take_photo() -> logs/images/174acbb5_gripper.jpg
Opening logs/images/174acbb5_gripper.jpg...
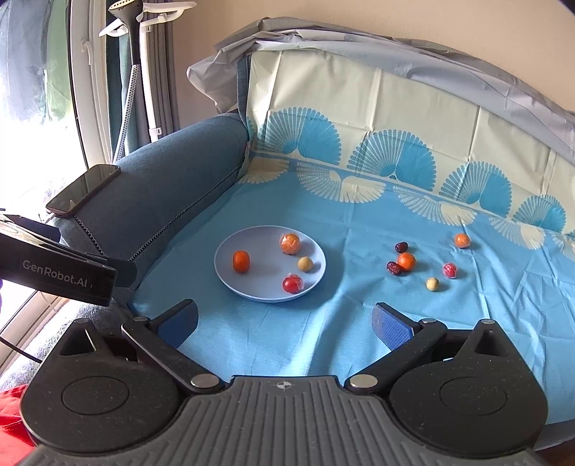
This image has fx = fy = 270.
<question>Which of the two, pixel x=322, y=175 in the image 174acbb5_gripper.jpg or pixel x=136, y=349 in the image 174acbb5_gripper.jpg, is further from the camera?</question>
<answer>Comparing pixel x=136, y=349 in the image 174acbb5_gripper.jpg and pixel x=322, y=175 in the image 174acbb5_gripper.jpg, the more distant object is pixel x=322, y=175 in the image 174acbb5_gripper.jpg.</answer>
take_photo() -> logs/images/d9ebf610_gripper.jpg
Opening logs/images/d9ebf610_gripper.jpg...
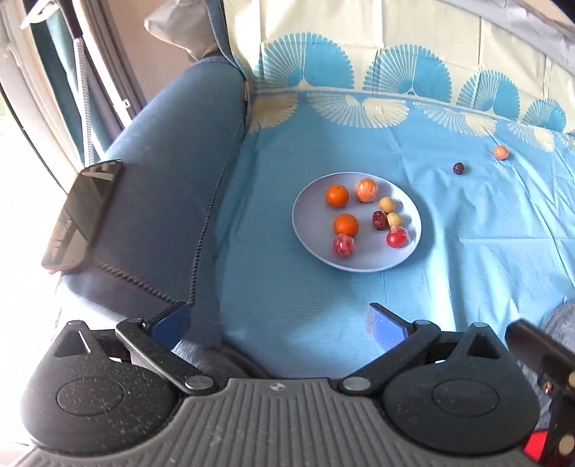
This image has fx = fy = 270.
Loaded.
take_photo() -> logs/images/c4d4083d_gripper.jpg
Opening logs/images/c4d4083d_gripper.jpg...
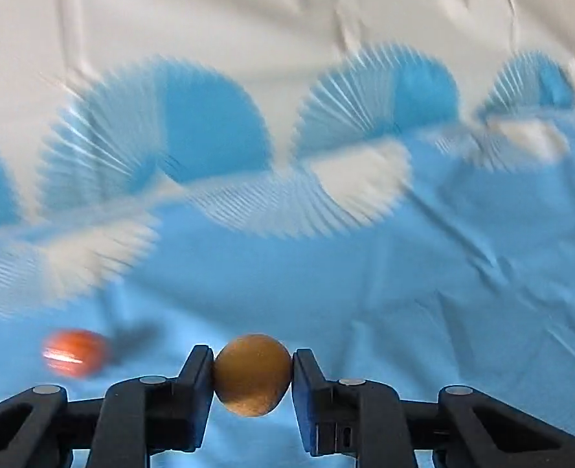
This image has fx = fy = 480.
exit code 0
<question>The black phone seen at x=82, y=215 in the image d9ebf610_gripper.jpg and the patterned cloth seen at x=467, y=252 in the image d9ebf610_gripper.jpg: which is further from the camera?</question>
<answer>Of the black phone seen at x=82, y=215 in the image d9ebf610_gripper.jpg and the patterned cloth seen at x=467, y=252 in the image d9ebf610_gripper.jpg, the more distant from the viewpoint is the patterned cloth.</answer>
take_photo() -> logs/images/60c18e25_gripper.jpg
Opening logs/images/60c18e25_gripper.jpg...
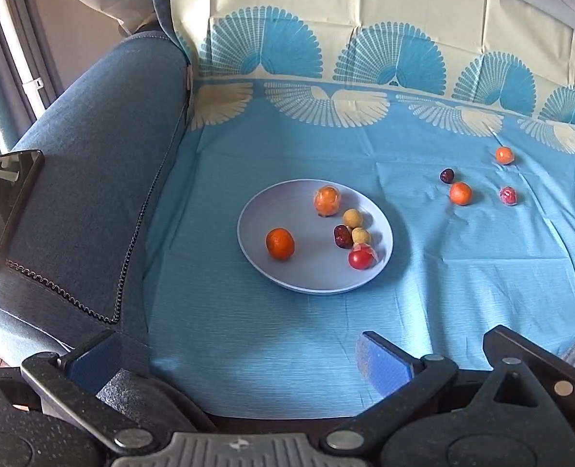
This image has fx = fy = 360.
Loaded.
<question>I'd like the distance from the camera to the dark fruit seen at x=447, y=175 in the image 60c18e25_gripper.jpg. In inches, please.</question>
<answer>Along the camera's viewing axis, the dark fruit seen at x=447, y=175 in the image 60c18e25_gripper.jpg is 21.2 in out.</answer>
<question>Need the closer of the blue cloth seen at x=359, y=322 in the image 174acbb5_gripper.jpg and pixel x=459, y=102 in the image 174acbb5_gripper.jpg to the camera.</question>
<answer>Comparing how far the blue cloth seen at x=359, y=322 in the image 174acbb5_gripper.jpg and pixel x=459, y=102 in the image 174acbb5_gripper.jpg are from the camera, the nearer is the blue cloth seen at x=359, y=322 in the image 174acbb5_gripper.jpg.</answer>
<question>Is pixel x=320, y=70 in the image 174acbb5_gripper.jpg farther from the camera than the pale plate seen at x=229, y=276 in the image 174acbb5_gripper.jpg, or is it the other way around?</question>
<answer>When pixel x=320, y=70 in the image 174acbb5_gripper.jpg and the pale plate seen at x=229, y=276 in the image 174acbb5_gripper.jpg are compared by camera distance, the farther is pixel x=320, y=70 in the image 174acbb5_gripper.jpg.</answer>
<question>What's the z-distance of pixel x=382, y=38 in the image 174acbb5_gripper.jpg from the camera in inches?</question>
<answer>Pixel x=382, y=38 in the image 174acbb5_gripper.jpg appears at a camera distance of 23.1 in.</answer>
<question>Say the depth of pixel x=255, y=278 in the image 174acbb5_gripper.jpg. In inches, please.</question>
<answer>The estimated depth of pixel x=255, y=278 in the image 174acbb5_gripper.jpg from the camera is 17.3 in.</answer>
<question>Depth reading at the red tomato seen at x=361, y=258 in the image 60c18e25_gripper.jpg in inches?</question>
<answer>Seen from the camera, the red tomato seen at x=361, y=258 in the image 60c18e25_gripper.jpg lies at a depth of 16.1 in.</answer>
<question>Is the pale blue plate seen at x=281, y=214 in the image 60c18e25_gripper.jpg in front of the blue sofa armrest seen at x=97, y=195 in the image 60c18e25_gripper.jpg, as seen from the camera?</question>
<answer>No</answer>
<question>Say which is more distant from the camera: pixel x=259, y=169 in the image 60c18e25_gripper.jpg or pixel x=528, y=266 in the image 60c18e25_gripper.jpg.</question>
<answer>Between pixel x=259, y=169 in the image 60c18e25_gripper.jpg and pixel x=528, y=266 in the image 60c18e25_gripper.jpg, the one lying at greater depth is pixel x=259, y=169 in the image 60c18e25_gripper.jpg.</answer>
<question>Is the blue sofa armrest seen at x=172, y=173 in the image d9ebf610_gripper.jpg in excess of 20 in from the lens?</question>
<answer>No</answer>
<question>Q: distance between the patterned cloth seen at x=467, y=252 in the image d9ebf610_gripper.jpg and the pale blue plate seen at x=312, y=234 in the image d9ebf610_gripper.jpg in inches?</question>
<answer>The segment joining the patterned cloth seen at x=467, y=252 in the image d9ebf610_gripper.jpg and the pale blue plate seen at x=312, y=234 in the image d9ebf610_gripper.jpg has a length of 9.5 in.</answer>
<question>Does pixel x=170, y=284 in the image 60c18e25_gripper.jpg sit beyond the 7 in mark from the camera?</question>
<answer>Yes</answer>
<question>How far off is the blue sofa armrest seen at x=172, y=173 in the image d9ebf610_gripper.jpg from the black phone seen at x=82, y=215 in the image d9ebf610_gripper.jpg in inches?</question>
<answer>In the real scene, the black phone seen at x=82, y=215 in the image d9ebf610_gripper.jpg and the blue sofa armrest seen at x=172, y=173 in the image d9ebf610_gripper.jpg are separated by 5.1 in, point to point.</answer>
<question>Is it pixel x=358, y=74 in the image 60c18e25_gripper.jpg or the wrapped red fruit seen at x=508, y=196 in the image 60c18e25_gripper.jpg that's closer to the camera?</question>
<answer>When pixel x=358, y=74 in the image 60c18e25_gripper.jpg and the wrapped red fruit seen at x=508, y=196 in the image 60c18e25_gripper.jpg are compared by distance to the camera, the closer is the wrapped red fruit seen at x=508, y=196 in the image 60c18e25_gripper.jpg.</answer>
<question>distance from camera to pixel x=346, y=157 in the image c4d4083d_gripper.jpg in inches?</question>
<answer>Seen from the camera, pixel x=346, y=157 in the image c4d4083d_gripper.jpg lies at a depth of 21.4 in.</answer>
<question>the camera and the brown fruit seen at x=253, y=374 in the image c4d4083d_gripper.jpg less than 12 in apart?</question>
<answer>Yes</answer>
